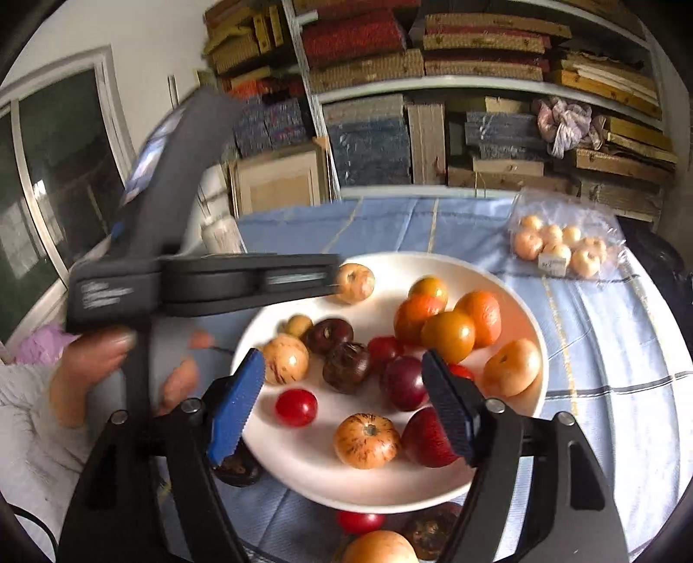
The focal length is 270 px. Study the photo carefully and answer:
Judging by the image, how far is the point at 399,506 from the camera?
0.330ft

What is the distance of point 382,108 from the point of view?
3.348 ft

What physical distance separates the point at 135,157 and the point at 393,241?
1.342m

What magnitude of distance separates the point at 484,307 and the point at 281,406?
6.66 inches

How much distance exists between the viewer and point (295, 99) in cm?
115.1

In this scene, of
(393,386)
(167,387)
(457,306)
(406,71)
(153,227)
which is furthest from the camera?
(406,71)

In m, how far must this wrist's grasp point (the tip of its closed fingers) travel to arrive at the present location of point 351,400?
0.086

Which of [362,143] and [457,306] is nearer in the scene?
[457,306]

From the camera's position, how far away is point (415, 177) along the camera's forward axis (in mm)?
1178

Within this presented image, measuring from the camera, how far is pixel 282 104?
1187 millimetres

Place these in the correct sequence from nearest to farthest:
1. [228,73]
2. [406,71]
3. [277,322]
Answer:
[277,322] → [406,71] → [228,73]

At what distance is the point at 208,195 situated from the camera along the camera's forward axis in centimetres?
136.2

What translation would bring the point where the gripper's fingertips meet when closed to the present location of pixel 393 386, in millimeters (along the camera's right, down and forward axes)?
(33, 31, 36)

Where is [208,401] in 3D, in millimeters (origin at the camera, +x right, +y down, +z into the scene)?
(-47, 41, 79)

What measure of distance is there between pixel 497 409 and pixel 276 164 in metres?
1.421

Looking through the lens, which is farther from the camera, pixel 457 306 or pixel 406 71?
pixel 406 71

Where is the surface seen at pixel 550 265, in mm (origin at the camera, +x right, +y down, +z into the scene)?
(256, -24, 252)

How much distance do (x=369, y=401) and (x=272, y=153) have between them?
1.422 m

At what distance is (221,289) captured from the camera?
0.285ft

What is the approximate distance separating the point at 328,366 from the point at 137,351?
14.1 centimetres

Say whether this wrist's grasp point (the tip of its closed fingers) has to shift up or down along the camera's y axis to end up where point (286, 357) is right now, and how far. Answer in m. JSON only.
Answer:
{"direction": "down", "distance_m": 0.020}

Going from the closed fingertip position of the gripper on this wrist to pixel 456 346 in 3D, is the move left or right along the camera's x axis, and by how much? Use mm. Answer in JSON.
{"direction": "right", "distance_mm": 75}

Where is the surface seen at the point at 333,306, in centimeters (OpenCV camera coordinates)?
(-0.9, 2.3, 28.5)

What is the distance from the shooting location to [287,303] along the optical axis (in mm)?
274

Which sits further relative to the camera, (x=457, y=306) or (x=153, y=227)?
(x=457, y=306)

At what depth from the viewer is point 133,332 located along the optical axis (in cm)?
7.1

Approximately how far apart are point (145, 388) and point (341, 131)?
4.380 feet
